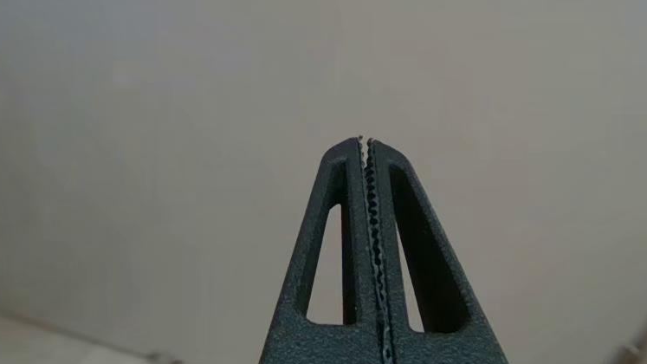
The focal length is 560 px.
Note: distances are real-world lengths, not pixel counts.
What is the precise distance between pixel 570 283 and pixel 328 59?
348mm

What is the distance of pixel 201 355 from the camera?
85.1 cm

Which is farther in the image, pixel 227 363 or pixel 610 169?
pixel 227 363

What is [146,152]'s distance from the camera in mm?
660

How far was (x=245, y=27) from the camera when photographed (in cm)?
54.1

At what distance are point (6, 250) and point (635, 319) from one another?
858mm

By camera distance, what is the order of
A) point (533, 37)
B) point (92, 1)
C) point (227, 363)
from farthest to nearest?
point (227, 363) > point (92, 1) > point (533, 37)

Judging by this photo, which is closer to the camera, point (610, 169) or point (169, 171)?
point (610, 169)

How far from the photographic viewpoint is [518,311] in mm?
639

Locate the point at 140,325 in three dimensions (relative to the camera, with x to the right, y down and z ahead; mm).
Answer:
(-283, 221, 852)

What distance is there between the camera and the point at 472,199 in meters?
0.576

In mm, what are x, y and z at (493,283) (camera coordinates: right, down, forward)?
(188, 113, 627)

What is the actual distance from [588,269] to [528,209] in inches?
3.79

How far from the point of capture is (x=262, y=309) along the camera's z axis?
0.756 m

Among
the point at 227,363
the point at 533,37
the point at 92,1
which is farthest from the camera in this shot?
the point at 227,363

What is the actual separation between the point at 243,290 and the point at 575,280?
1.321 ft

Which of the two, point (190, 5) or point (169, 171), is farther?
point (169, 171)

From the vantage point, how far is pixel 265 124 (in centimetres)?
59.4

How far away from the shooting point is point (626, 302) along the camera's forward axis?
59.3cm

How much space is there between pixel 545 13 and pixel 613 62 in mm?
71

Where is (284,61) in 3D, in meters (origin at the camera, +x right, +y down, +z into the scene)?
(-0.039, -0.117, 0.550)

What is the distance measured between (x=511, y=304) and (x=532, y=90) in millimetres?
258

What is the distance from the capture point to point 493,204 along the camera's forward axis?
1.880ft
